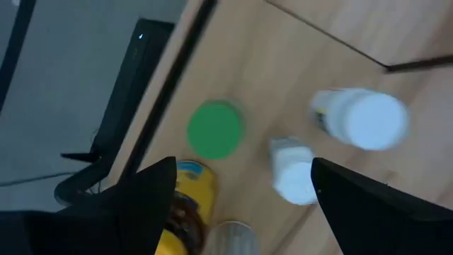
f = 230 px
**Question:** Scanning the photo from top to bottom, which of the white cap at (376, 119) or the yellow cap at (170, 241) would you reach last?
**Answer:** the yellow cap

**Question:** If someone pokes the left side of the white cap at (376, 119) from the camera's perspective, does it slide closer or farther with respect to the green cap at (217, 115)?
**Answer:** farther

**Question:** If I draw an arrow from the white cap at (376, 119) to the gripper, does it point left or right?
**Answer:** left

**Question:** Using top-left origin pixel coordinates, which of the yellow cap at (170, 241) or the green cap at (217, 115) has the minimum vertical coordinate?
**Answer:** the green cap

